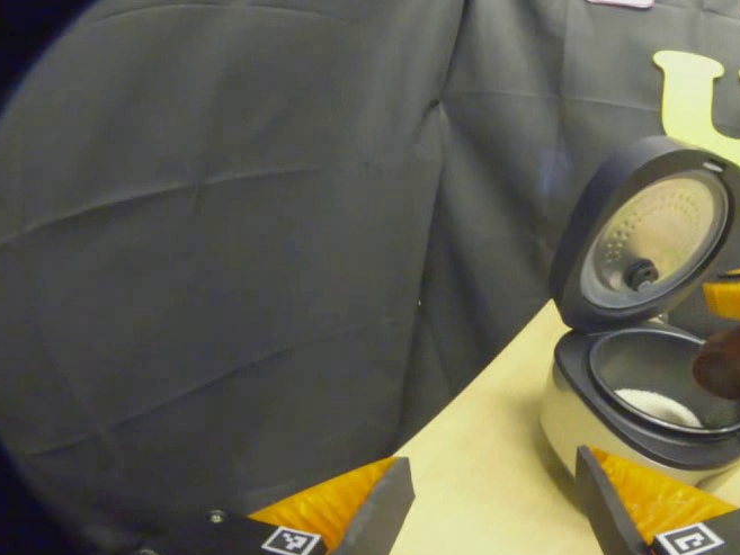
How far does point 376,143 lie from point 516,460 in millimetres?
758

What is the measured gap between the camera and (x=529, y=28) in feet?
2.254

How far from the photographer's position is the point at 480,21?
2.441ft

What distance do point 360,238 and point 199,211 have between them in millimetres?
378

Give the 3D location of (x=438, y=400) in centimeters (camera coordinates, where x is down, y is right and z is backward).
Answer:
(49.2, 22.1, -119.1)

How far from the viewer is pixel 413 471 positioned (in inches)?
14.71

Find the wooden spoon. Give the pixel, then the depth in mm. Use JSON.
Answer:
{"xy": [729, 361], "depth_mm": 214}

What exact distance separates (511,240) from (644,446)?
2.545 ft

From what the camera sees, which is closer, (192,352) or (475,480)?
(475,480)

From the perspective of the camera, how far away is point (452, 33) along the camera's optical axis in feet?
2.603

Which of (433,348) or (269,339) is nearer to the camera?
(269,339)

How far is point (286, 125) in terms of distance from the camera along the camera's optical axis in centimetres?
65.1

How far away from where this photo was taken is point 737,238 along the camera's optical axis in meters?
0.491

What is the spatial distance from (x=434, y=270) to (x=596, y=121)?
653mm

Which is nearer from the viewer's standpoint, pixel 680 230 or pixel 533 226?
pixel 680 230

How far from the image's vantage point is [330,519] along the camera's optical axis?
0.301 feet

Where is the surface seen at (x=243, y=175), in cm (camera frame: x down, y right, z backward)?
(-21.1, -25.2, -63.1)

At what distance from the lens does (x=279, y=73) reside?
598mm

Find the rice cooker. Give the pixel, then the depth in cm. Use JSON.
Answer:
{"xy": [658, 369], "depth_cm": 35.8}
